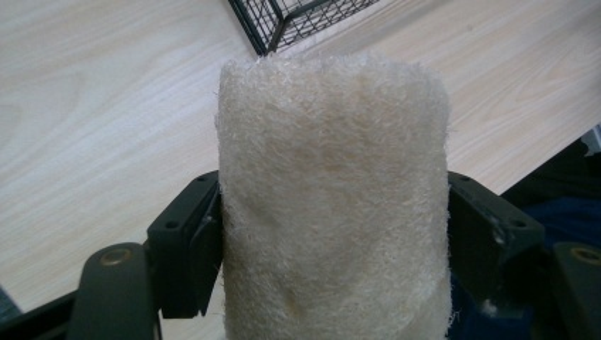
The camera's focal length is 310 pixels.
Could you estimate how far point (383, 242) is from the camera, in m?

Approx. 0.07 meters

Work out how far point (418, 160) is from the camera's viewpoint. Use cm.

Approx. 7 centimeters

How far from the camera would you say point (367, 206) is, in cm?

Approx. 7 centimeters

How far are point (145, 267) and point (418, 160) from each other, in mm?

Approx. 63 millimeters

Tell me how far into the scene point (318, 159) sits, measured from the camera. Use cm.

Approx. 7 centimeters

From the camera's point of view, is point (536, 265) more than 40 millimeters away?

Yes

